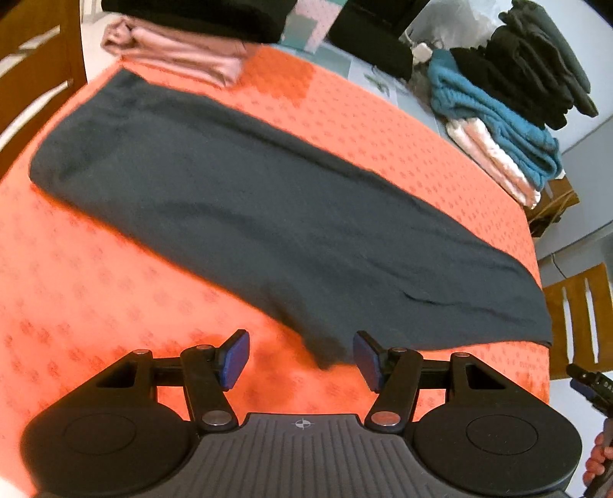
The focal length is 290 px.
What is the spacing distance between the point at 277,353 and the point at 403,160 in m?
0.294

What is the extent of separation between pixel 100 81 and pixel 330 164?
10.90 inches

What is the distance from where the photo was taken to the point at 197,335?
17.2 cm

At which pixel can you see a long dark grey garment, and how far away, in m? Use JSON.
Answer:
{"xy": [268, 215], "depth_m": 0.217}

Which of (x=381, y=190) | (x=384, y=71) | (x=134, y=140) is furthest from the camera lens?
(x=384, y=71)

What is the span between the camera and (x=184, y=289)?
7.08 inches

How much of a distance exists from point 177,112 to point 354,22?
44.2cm

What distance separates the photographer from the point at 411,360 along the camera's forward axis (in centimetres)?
8.9

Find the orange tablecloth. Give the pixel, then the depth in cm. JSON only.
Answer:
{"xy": [96, 291], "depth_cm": 15.2}

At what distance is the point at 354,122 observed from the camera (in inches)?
13.15

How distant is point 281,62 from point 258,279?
0.329 meters

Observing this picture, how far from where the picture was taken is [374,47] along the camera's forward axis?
0.428 metres

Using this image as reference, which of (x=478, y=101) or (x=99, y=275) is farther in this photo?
(x=478, y=101)

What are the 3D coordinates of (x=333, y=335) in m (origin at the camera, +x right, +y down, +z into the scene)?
(0.021, 0.049, 0.197)

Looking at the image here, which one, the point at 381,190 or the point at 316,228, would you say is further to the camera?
the point at 381,190

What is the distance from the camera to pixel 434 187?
35.4 centimetres

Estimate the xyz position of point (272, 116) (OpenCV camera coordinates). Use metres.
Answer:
(-0.033, -0.159, 0.278)

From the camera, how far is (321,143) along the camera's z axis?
29.1cm

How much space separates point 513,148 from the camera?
0.415 m
